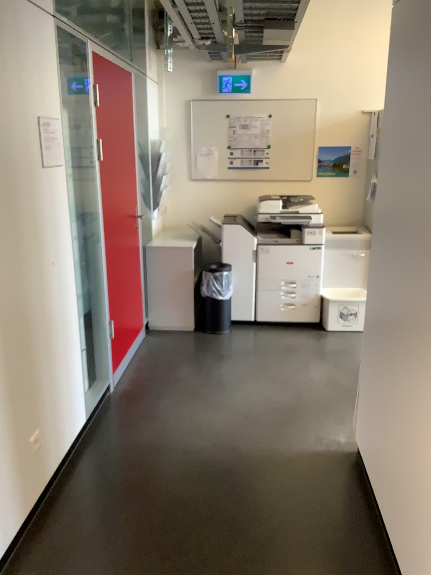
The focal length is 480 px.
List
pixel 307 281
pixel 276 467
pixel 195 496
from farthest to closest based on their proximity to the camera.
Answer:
pixel 307 281 > pixel 276 467 > pixel 195 496

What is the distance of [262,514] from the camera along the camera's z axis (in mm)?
2158

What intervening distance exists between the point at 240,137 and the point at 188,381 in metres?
2.50

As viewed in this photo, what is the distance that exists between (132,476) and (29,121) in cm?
171

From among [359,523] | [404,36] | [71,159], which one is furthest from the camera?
[71,159]

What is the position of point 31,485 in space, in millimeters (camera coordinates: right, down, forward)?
(-787, 876, 2080)

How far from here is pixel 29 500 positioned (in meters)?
2.06

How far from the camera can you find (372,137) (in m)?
4.61

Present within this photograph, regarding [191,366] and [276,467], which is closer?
[276,467]

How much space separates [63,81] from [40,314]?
4.09 feet

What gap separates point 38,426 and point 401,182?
1.84m

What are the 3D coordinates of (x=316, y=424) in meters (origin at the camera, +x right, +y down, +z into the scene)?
(0.60, 0.84, 2.85)

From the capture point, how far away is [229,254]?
4305mm

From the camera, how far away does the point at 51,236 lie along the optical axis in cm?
223

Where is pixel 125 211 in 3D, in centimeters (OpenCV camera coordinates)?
(-64, -50, 347)

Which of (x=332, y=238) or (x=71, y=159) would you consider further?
(x=332, y=238)

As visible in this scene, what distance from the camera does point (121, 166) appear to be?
335 centimetres

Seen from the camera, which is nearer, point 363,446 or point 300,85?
point 363,446

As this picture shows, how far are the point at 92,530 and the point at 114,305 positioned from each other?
162cm

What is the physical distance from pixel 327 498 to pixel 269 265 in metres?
2.35

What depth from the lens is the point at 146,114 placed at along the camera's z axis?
13.3 ft

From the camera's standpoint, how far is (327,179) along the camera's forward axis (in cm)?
472

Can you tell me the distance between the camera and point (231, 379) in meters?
3.43
